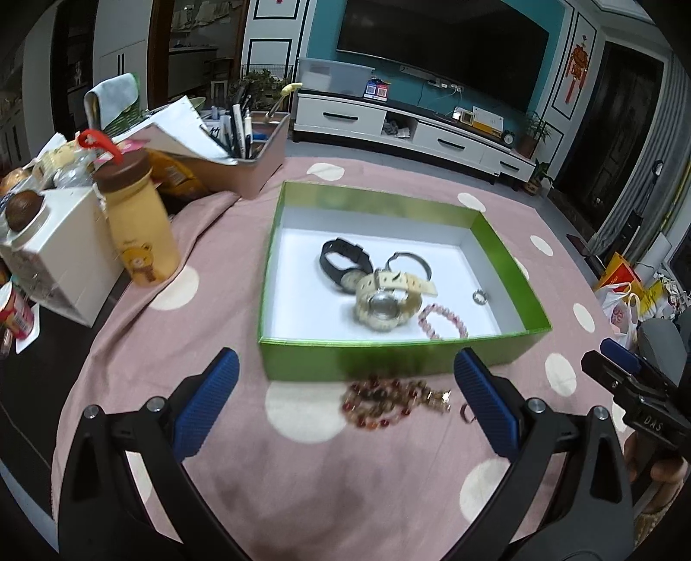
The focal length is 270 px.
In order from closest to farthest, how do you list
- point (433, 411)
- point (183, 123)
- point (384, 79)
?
point (433, 411)
point (183, 123)
point (384, 79)

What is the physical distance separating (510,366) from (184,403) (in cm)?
31.8

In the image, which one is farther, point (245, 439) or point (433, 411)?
point (433, 411)

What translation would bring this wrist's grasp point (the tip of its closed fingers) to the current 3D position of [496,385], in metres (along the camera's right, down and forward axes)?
(0.053, 0.004, -0.056)

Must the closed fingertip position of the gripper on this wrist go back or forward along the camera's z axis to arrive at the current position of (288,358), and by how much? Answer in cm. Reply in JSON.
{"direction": "forward", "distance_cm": 4.2}

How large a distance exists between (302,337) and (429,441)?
152 mm

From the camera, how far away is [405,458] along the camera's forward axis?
0.584 ft

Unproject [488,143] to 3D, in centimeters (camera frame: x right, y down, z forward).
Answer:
(111.5, -101.7, 167.3)

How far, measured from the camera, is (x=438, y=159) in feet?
6.022

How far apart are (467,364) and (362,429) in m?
0.140

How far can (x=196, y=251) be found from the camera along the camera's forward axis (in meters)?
0.289

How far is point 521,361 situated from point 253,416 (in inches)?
11.87

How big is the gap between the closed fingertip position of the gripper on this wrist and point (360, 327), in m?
0.132

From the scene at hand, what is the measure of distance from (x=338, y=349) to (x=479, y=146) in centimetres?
212.4

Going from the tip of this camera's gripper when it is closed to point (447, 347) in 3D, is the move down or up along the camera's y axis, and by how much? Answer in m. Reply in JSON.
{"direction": "down", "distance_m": 0.021}

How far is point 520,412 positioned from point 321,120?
1.878m

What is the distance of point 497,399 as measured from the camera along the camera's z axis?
0.068 meters

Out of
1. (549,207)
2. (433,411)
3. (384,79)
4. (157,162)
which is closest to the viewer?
(433,411)

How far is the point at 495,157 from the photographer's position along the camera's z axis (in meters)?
1.755

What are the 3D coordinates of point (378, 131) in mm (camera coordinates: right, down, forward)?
(232, -991, 1658)

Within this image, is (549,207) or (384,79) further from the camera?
(549,207)

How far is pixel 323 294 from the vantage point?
28.0 cm

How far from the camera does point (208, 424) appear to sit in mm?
72

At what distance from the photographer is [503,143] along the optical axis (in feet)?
5.673

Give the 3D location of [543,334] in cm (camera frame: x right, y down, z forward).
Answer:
(20.2, 6.2, 21.0)

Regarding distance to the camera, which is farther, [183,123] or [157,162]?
[183,123]

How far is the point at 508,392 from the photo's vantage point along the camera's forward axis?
7.0 centimetres
